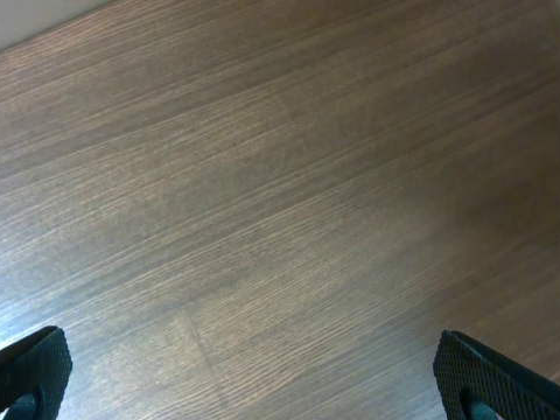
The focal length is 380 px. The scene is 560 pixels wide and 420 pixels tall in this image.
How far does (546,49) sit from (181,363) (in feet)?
1.612

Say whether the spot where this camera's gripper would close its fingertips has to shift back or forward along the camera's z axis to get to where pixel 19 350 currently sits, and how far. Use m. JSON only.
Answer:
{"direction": "back", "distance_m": 0.022}

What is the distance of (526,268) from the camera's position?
39.0cm

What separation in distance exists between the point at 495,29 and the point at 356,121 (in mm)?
190

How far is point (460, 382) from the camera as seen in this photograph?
8.7 centimetres

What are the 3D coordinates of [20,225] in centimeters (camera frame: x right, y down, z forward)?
(-23.1, 1.4, 31.8)

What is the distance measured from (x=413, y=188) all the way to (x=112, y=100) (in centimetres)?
30.0

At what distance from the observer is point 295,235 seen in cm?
35.6

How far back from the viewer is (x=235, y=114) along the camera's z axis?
0.360 metres

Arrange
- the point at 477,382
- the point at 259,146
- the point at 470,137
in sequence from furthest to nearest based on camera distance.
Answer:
the point at 470,137
the point at 259,146
the point at 477,382

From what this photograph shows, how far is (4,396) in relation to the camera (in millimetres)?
67

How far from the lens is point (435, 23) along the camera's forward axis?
404 millimetres

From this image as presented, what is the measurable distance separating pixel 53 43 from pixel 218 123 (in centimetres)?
17.3

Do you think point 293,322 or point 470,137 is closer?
point 293,322

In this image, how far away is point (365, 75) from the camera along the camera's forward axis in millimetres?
385

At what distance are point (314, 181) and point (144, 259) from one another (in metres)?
0.173

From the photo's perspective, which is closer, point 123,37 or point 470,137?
point 123,37

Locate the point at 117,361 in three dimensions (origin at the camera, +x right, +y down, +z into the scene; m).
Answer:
(-0.142, 0.132, 0.320)

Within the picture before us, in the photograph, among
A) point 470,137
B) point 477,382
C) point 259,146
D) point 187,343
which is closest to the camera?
point 477,382

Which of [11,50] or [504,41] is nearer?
[11,50]

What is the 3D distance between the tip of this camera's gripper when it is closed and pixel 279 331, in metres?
0.261

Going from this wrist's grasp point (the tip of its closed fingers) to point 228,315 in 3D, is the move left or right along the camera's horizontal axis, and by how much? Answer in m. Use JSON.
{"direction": "left", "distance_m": 0.040}

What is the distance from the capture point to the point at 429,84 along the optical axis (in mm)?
396

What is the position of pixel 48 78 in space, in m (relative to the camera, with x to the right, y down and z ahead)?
(-0.216, -0.122, 0.335)

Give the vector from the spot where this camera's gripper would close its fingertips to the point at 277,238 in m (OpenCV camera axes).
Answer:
(0.004, -0.008, 0.259)

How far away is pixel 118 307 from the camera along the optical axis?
1.065 ft

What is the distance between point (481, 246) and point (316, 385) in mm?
209
